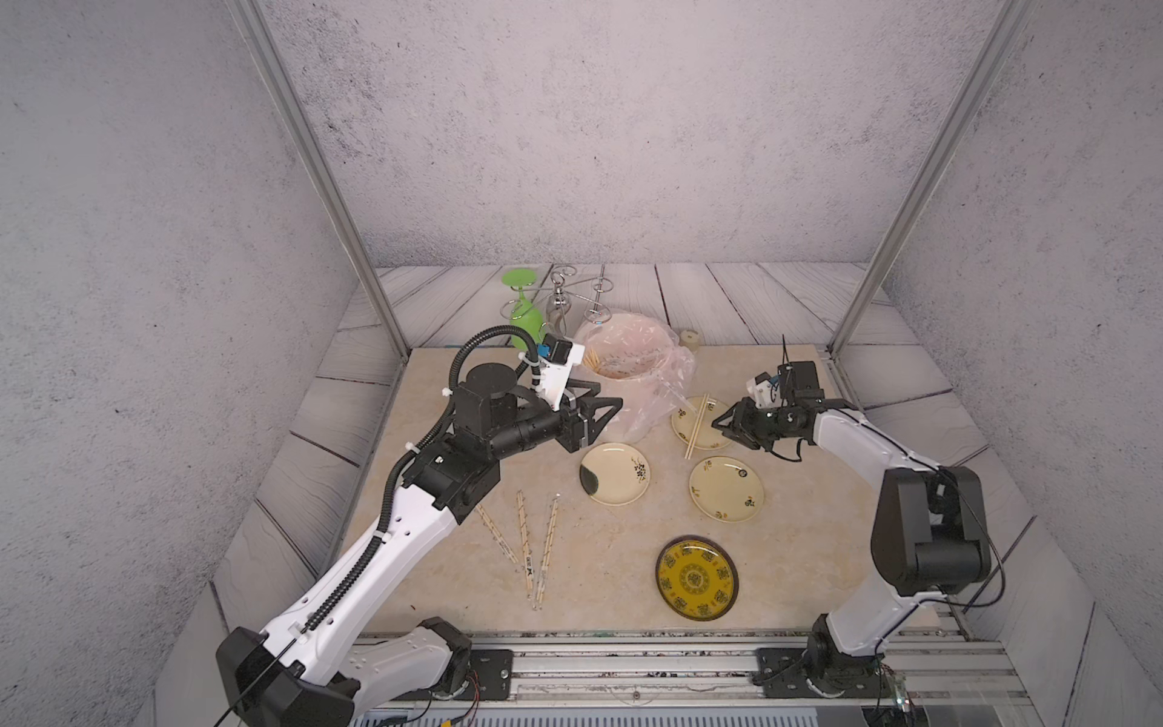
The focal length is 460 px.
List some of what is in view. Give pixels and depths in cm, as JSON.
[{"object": "wrapped chopsticks pair three", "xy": [538, 599], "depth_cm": 82.5}, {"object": "wrapped chopsticks pair two", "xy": [530, 593], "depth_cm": 83.1}, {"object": "small cream bottle", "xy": [691, 337], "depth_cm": 111.1}, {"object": "base mounting rail", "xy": [739, 666], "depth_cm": 76.0}, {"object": "yellow patterned round plate", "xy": [698, 578], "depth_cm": 84.8}]
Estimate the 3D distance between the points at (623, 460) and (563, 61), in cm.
76.0
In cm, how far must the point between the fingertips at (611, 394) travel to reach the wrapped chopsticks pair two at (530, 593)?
42.9
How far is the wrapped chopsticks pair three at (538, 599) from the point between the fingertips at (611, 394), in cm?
42.9
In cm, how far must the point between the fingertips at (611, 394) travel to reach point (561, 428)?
10.3
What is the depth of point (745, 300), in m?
1.165
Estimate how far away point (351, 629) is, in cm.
41.6
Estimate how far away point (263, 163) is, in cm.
76.1
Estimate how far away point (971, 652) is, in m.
0.777
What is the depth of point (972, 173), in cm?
82.1
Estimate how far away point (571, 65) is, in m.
0.781
